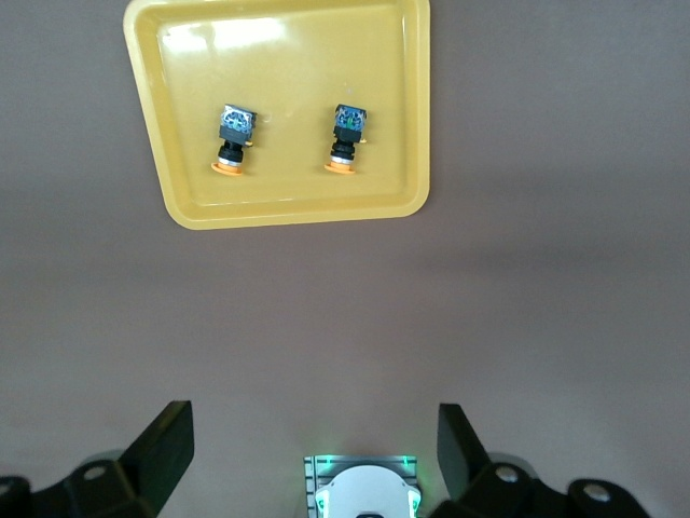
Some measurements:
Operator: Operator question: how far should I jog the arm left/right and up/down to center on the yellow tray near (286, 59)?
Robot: Left by 5.8 centimeters / up by 25.7 centimeters.
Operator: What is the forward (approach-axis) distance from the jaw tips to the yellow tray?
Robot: Around 35.8 centimeters.
